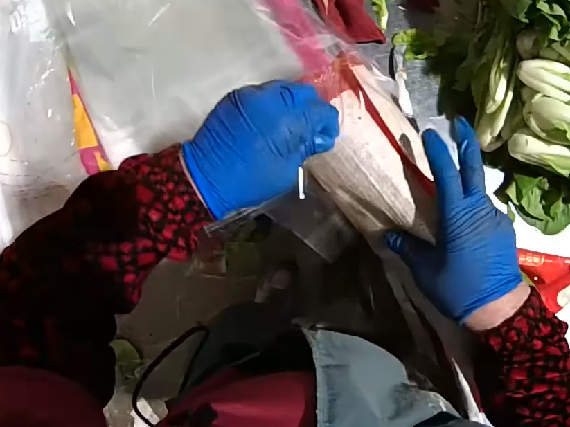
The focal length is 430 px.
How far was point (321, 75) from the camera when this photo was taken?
345 millimetres

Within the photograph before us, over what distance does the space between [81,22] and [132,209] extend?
1.201 feet

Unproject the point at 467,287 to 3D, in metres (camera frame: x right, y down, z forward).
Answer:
(0.132, 0.057, 0.290)

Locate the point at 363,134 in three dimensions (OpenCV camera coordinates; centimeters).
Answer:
(6.3, -6.3, 33.4)

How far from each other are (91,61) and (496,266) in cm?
50.4

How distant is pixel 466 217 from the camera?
11.64 inches

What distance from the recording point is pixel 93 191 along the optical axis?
0.279 meters

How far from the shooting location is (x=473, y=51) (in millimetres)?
478

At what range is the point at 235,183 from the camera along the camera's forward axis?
0.941 feet

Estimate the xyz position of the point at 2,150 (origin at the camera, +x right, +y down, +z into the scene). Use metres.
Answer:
(-0.375, -0.071, 0.470)

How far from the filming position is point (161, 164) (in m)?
0.288

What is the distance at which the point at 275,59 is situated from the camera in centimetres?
46.2

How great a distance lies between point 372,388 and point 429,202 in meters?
0.152

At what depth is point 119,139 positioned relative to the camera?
1.520ft

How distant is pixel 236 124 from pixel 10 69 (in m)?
0.429

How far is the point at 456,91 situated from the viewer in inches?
19.61
